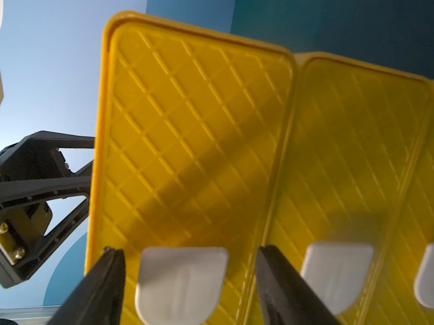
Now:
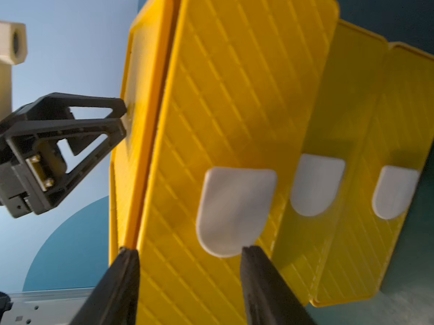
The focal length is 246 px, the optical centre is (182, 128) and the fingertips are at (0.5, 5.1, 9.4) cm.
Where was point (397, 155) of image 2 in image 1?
out of view
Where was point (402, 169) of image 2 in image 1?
out of view
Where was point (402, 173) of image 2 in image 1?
out of view
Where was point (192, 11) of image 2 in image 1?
[118, 91]
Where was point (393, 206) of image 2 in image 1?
out of view
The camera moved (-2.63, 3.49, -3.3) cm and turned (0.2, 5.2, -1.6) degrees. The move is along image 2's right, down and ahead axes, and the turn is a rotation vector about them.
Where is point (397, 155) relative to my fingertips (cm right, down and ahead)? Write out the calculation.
Match in image 1: out of view, so can't triangulate
Estimated depth ≈ 17.8 cm
Right of the camera = (x - centre x) · depth / focal length = (397 - 182) · 17.8 / 246 = 15.6 cm
Down from the camera = (y - centre y) · depth / focal length = (155 - 128) · 17.8 / 246 = 2.0 cm
Offset = (right, down, depth) - fingertips = (15.6, 2.0, 17.8) - (0.5, 5.1, 9.4) = (15.1, -3.1, 8.4) cm
Between the fingers? no
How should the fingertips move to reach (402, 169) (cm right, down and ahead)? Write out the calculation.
Match in image 1: out of view, so can't triangulate
Estimated depth ≈ 17.6 cm
Right of the camera = (x - centre x) · depth / focal length = (402 - 182) · 17.6 / 246 = 15.7 cm
Down from the camera = (y - centre y) · depth / focal length = (169 - 128) · 17.6 / 246 = 2.9 cm
Offset = (right, down, depth) - fingertips = (15.7, 2.9, 17.6) - (0.5, 5.1, 9.4) = (15.2, -2.2, 8.2) cm
Between the fingers? no
